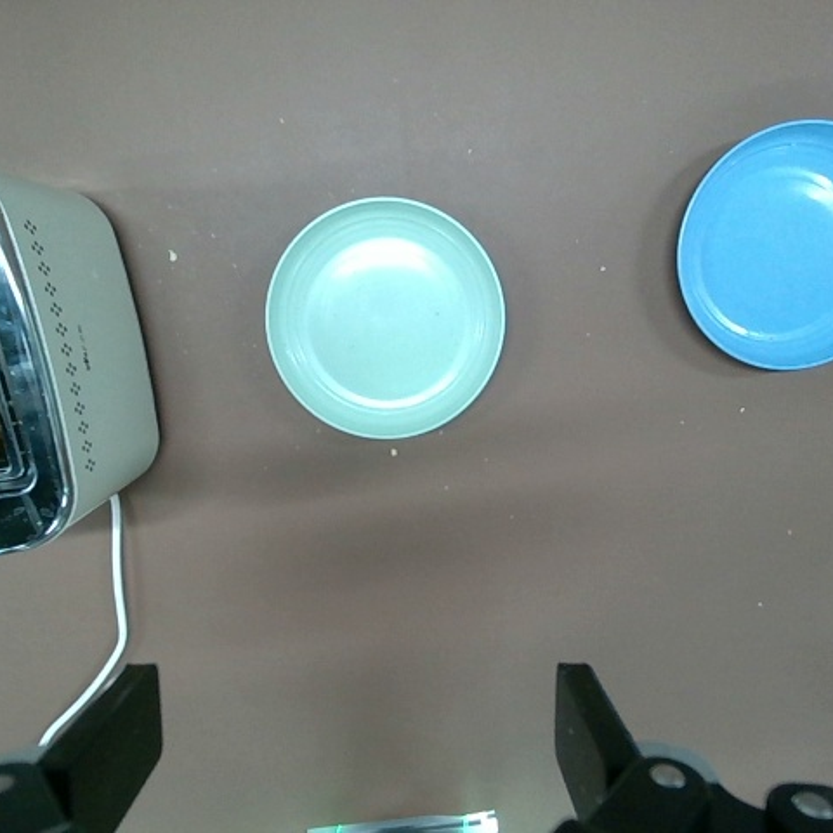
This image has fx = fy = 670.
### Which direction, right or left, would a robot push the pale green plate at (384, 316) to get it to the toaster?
Left.

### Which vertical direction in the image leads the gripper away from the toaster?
Down.

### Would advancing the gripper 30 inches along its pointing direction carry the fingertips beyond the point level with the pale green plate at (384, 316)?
Yes.

